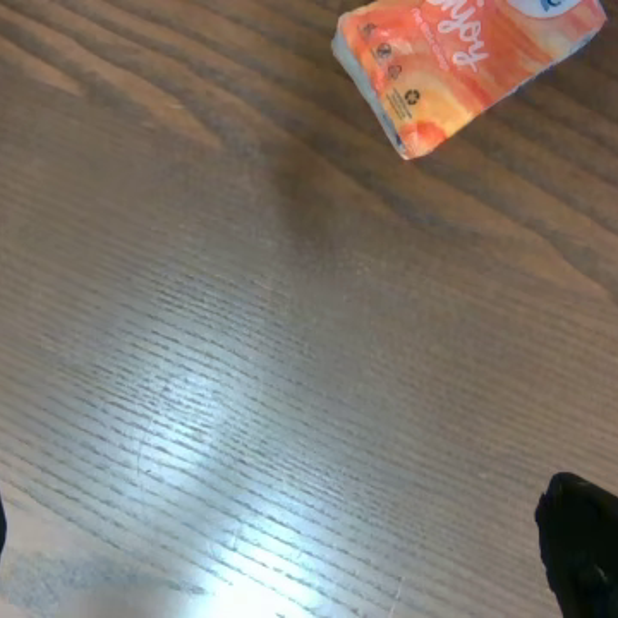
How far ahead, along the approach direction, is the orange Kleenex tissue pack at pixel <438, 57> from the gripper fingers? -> 12.5 cm
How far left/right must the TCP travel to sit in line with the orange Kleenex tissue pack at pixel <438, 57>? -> right: 5.6 cm
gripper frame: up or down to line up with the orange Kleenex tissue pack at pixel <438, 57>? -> up
